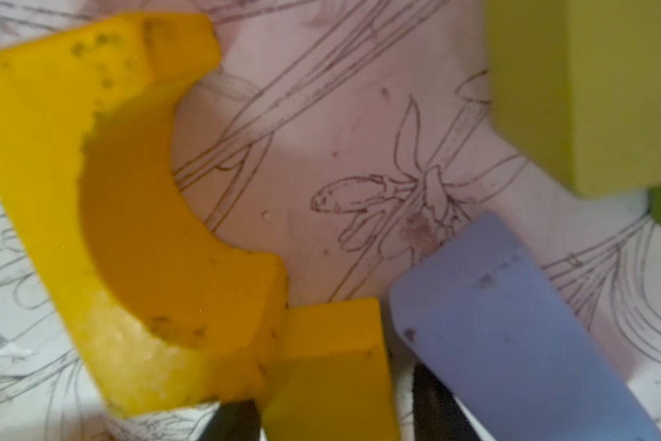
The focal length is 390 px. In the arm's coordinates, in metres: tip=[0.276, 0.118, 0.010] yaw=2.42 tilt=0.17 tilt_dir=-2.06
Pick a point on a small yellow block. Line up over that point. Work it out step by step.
Small yellow block: pixel (332, 345)
Spot straight below the gripper: (338, 390)
Gap right in the image ~ -0.002 m
Gap up in the image ~ 0.019 m
Image right, in the arm's axes = (cos(yaw), sin(yaw)) = (cos(2.42), sin(2.42)) = (-0.751, 0.661)
Image up, in the arm's axes = (-sin(yaw), cos(yaw)) = (-0.661, -0.751)
Move = gap right * image right + gap up * image up = -0.002 * (-0.751, 0.661) + 0.019 * (-0.661, -0.751) = (-0.011, -0.016) m
New position = tip + move = (0.276, 0.118) + (-0.011, -0.016) = (0.265, 0.102) m
Distance to move = sqrt((-0.011)**2 + (-0.016)**2) = 0.019 m
Lined up already (within 0.02 m)? 0.019 < 0.02, so yes
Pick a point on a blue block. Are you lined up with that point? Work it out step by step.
Blue block: pixel (521, 355)
Spot straight below the gripper: (338, 390)
Gap right in the image ~ 0.037 m
Gap up in the image ~ 0.020 m
Image right, in the arm's axes = (cos(yaw), sin(yaw)) = (cos(2.42), sin(2.42)) = (-0.751, 0.661)
Image up, in the arm's axes = (-sin(yaw), cos(yaw)) = (-0.661, -0.751)
Move = gap right * image right + gap up * image up = 0.037 * (-0.751, 0.661) + 0.020 * (-0.661, -0.751) = (-0.041, 0.009) m
New position = tip + move = (0.276, 0.118) + (-0.041, 0.009) = (0.235, 0.127) m
Distance to move = sqrt((-0.041)**2 + 0.009**2) = 0.042 m
Lined up (within 0.02 m)? 0.042 >= 0.02, so no
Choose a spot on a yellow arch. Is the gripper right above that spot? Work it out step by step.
Yellow arch: pixel (129, 214)
Spot straight below the gripper: (338, 390)
Gap right in the image ~ -0.035 m
Gap up in the image ~ 0.049 m
Image right, in the arm's axes = (cos(yaw), sin(yaw)) = (cos(2.42), sin(2.42)) = (-0.751, 0.661)
Image up, in the arm's axes = (-sin(yaw), cos(yaw)) = (-0.661, -0.751)
Move = gap right * image right + gap up * image up = -0.035 * (-0.751, 0.661) + 0.049 * (-0.661, -0.751) = (-0.006, -0.060) m
New position = tip + move = (0.276, 0.118) + (-0.006, -0.060) = (0.270, 0.058) m
Distance to move = sqrt((-0.006)**2 + (-0.060)**2) = 0.060 m
Lined up (within 0.02 m)? 0.060 >= 0.02, so no
